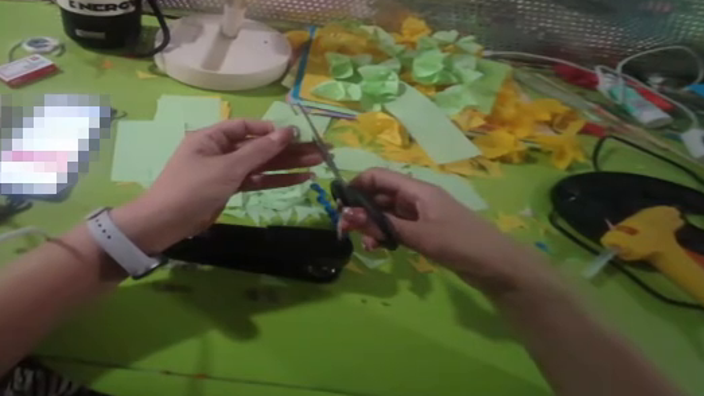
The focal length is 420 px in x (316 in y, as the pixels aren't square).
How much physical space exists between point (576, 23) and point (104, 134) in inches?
34.43

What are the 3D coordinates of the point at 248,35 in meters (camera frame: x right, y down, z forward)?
(-0.127, -0.289, 0.529)

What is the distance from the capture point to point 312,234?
1.351 feet

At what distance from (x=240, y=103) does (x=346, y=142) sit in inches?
5.48

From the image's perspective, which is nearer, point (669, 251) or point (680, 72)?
point (669, 251)

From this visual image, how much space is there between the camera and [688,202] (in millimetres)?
601

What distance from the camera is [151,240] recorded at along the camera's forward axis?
0.254 metres

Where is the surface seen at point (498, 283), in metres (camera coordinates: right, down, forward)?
(0.079, 0.061, 0.316)

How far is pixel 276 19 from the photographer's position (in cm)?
61.7

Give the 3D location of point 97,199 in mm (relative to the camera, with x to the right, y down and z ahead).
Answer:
(-223, 11, 347)

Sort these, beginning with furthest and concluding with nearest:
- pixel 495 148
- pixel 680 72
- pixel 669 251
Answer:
pixel 680 72 → pixel 495 148 → pixel 669 251

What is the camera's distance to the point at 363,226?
0.280 m

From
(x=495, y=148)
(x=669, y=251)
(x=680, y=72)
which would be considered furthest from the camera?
(x=680, y=72)

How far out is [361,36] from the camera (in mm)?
598

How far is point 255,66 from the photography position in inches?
19.81

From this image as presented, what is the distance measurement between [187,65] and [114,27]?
0.121 metres

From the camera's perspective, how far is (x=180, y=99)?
457mm

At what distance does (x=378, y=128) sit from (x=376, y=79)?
98mm

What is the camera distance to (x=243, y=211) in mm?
393

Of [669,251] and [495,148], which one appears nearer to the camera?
[669,251]

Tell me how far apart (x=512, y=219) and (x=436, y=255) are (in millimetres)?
230

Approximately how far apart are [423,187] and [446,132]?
23.3cm
